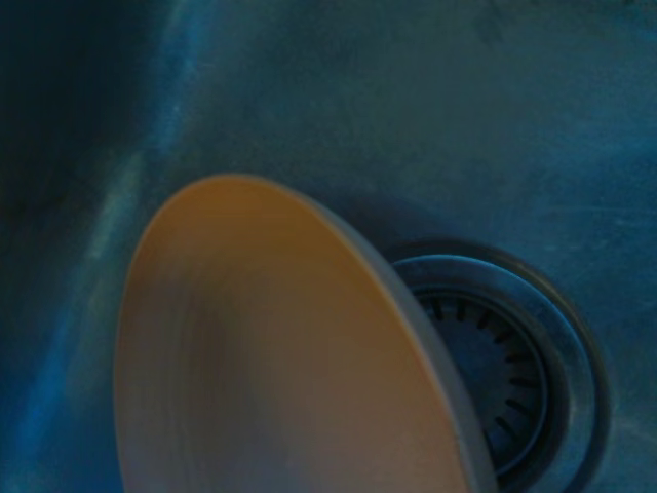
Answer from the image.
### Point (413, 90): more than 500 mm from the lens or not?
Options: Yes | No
No

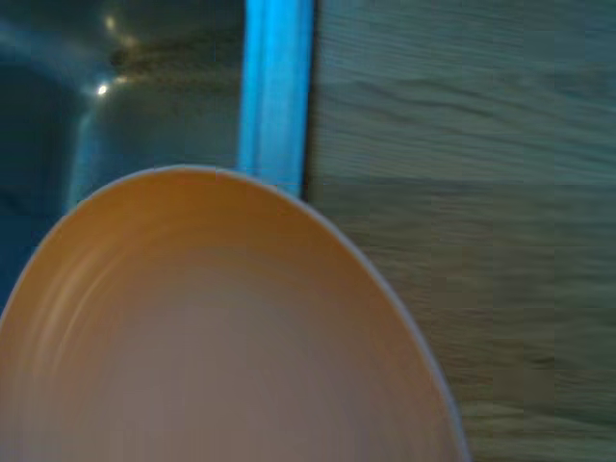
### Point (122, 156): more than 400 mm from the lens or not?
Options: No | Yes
Yes

